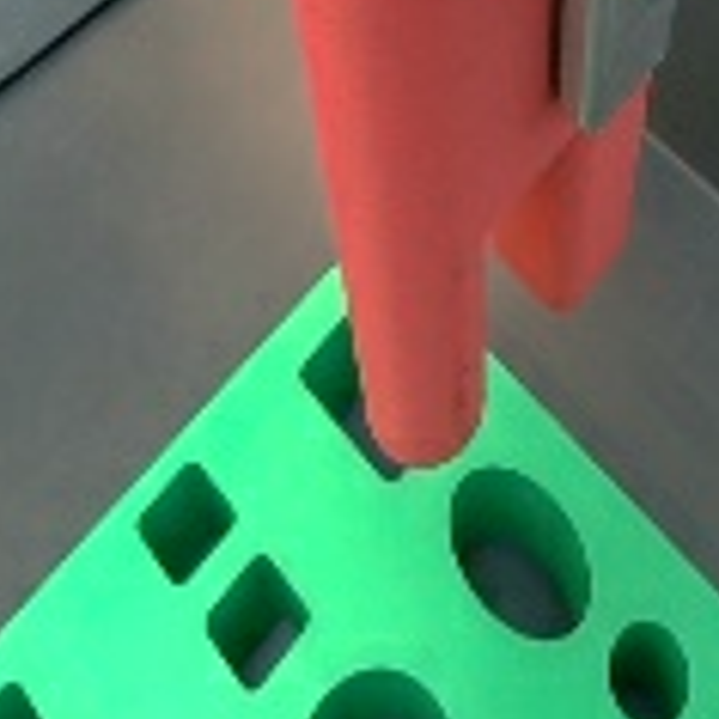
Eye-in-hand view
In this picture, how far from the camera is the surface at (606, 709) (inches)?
Estimated at 12.2 inches.
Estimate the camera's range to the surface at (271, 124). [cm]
Approximately 48.5 centimeters.
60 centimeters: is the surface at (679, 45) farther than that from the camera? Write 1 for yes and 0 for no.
0
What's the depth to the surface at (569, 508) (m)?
Somewhere near 0.338 meters.
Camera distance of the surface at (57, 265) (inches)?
Somewhere near 18.2 inches.
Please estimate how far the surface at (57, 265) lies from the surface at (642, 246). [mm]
I get 274 millimeters.
